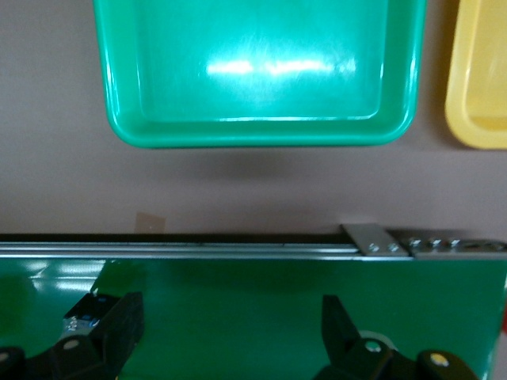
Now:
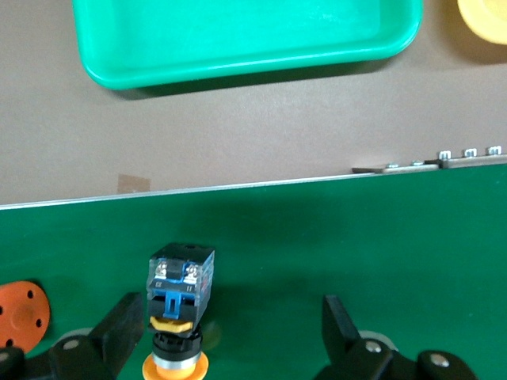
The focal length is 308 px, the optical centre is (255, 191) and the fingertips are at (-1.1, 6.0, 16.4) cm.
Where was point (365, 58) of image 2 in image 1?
[363, 143]
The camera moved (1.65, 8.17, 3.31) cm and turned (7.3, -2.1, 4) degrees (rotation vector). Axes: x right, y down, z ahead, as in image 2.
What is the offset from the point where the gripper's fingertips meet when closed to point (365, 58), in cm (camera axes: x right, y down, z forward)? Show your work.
In image 1: (363, 143)
Lens distortion: small
With the camera's turn undone = (363, 143) rotated by (-7.3, 2.1, -4) degrees = (372, 174)
Disparity in y = 174 - 58 = 116 px
Pixels from centre = 174 - 191 = -17 px
Depth = (focal length * move down - pixels from centre * move ahead) / disparity = (308 * 8.17 - (-17) * 3.31) / 116 = (2516.36 - (-56.27)) / 116 = 2572.63 / 116 = 22.2 cm
Right of the camera = (x - centre x) * depth / focal length = (365 - 255) * 22.2 / 308 = 7.9 cm
Down from the camera = (y - centre y) * depth / focal length = (58 - 191) * 22.2 / 308 = -9.6 cm
From the fingertips = (right, down, depth) - fingertips = (7.9, -9.6, 22.2) - (-1.1, 6.0, 16.4) = (9.0, -15.6, 5.8) cm
Between the fingers? no
